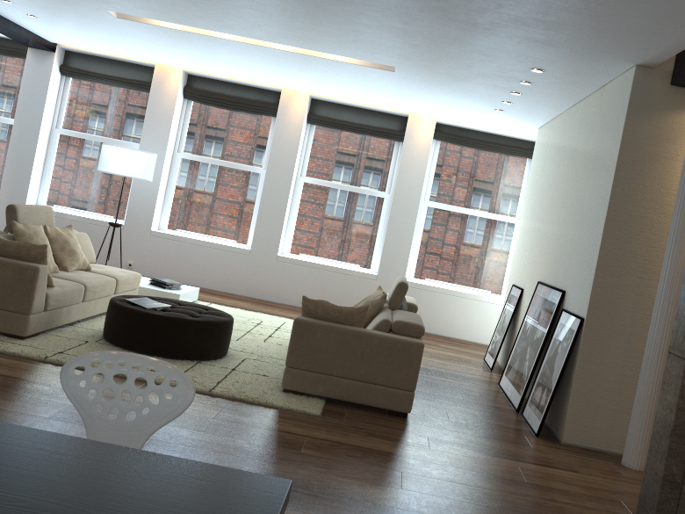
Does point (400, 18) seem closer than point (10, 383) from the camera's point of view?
No

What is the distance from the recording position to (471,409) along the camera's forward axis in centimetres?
667

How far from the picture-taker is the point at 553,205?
26.3 ft

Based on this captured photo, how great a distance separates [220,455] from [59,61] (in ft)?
28.8

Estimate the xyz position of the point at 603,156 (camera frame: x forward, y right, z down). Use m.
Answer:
(6.34, 2.17, -0.83)

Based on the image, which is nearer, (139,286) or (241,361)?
(241,361)

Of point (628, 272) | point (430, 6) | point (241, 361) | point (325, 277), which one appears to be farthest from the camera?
point (325, 277)

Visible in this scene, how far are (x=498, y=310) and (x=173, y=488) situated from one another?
954 centimetres

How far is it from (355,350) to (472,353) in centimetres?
438

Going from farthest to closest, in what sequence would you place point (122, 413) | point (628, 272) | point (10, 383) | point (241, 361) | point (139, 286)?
point (139, 286), point (241, 361), point (628, 272), point (10, 383), point (122, 413)

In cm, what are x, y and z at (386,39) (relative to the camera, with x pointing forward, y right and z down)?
(673, 39, -190)

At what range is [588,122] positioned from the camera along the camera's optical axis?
7.11 metres

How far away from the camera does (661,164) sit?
590 cm

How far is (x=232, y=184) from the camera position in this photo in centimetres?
1149

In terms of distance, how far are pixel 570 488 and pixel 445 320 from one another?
20.2 feet

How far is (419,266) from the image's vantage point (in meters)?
11.4

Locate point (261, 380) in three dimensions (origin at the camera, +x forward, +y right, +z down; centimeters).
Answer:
(619, -63, 96)

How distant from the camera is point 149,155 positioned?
10149 millimetres

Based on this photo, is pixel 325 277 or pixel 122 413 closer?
pixel 122 413

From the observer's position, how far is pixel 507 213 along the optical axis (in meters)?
11.3

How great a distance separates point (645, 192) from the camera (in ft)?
19.4

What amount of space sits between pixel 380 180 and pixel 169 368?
9016 millimetres

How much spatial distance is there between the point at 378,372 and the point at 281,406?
0.79m
